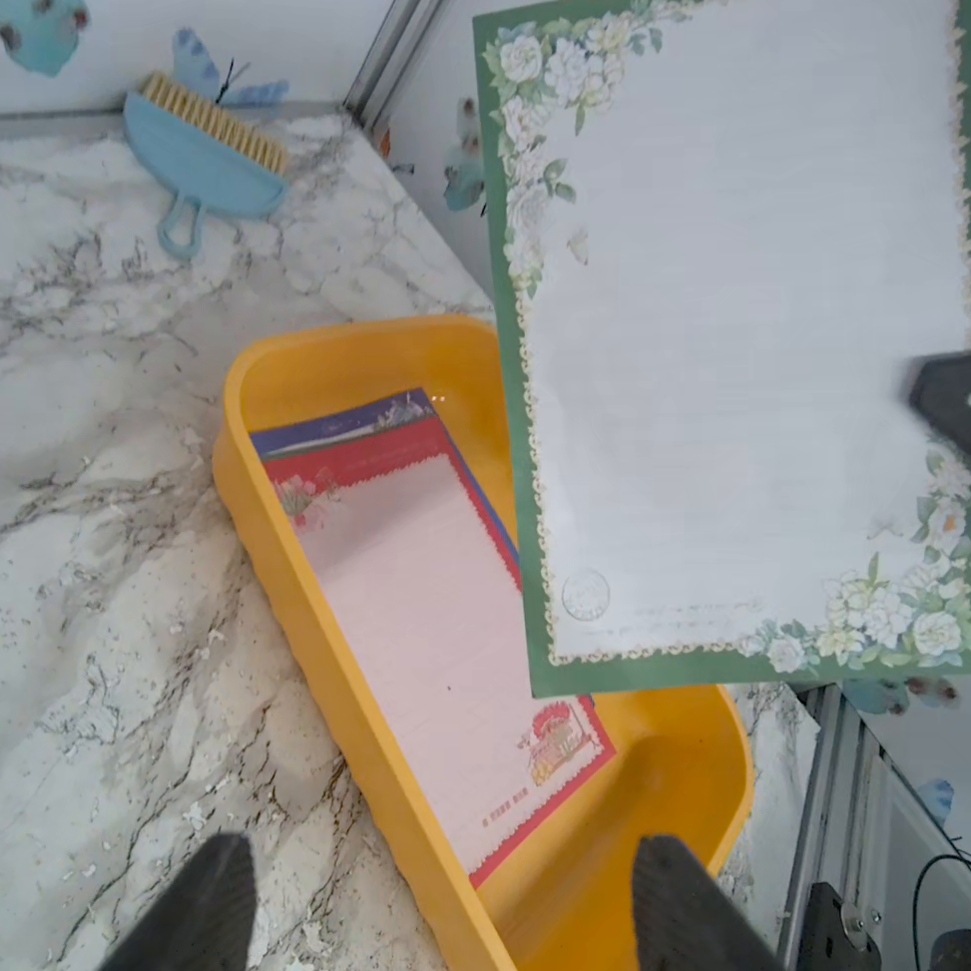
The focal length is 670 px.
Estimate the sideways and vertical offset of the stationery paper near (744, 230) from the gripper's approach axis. 10.2 cm to the right, 5.7 cm up
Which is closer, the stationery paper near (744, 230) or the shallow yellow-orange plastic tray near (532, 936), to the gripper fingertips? stationery paper
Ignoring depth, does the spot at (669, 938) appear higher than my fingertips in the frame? no
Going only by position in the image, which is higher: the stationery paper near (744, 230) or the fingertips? the stationery paper near (744, 230)
